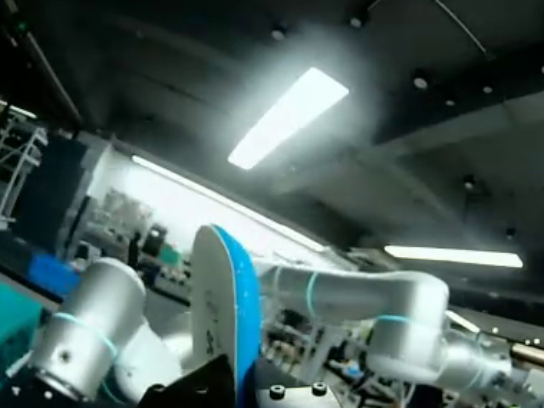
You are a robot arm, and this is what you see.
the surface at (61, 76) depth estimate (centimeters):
338.4
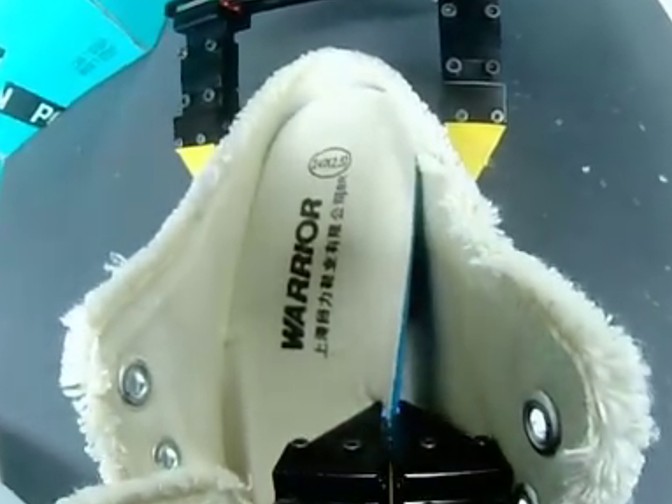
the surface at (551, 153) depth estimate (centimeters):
14.0
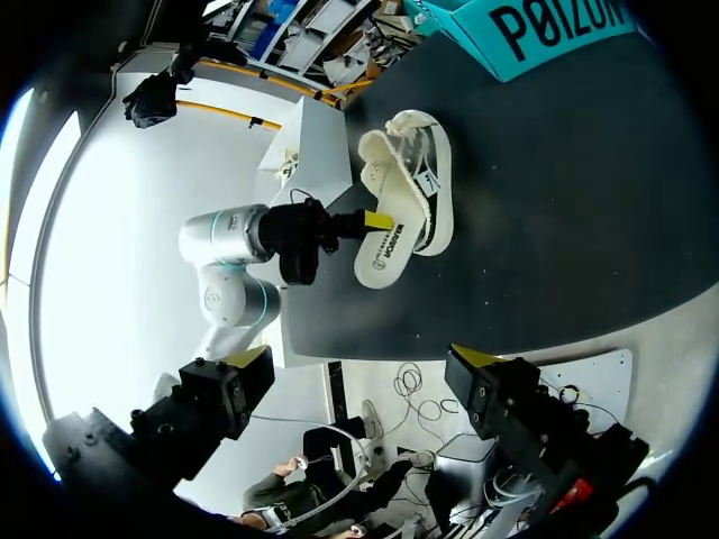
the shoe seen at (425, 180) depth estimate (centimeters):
29.2
